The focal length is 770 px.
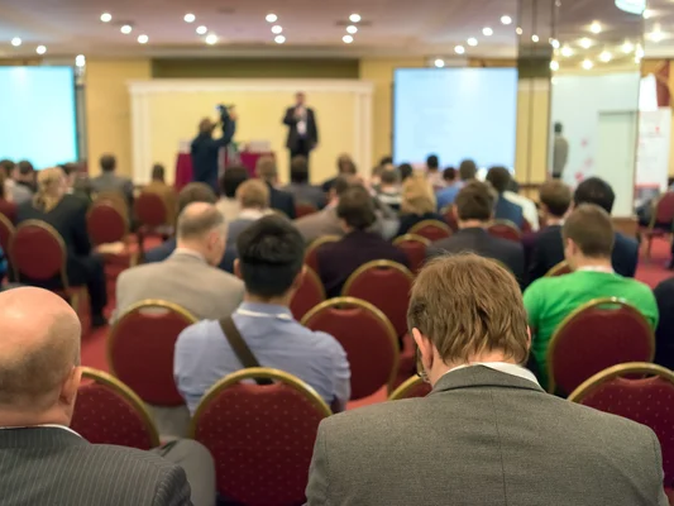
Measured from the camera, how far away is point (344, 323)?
334cm

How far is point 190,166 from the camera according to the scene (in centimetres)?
1414

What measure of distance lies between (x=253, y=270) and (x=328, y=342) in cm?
38

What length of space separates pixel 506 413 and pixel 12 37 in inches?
613

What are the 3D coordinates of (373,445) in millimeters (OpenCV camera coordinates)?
(60, 317, 1264)

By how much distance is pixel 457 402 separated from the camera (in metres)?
1.30

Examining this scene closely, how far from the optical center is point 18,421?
1363 millimetres

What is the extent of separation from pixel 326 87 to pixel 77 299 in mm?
11609

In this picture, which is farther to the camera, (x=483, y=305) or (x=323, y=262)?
(x=323, y=262)

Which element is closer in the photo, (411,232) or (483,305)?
(483,305)

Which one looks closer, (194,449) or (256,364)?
(194,449)

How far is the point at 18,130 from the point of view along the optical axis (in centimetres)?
1489

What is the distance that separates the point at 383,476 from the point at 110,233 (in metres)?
7.06

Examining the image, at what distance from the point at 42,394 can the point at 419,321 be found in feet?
2.33

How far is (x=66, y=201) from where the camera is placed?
6.24 metres

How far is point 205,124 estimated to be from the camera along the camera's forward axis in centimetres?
1154

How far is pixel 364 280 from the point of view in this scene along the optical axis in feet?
13.8

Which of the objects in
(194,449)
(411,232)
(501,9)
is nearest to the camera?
(194,449)

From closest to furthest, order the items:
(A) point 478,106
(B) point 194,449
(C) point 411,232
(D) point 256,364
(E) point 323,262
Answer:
(B) point 194,449 → (D) point 256,364 → (E) point 323,262 → (C) point 411,232 → (A) point 478,106

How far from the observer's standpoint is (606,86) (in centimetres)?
869

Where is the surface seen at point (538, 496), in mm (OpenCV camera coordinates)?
(319, 386, 1224)

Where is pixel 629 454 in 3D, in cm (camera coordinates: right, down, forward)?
(48, 33, 127)

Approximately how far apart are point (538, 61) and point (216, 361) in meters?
8.61
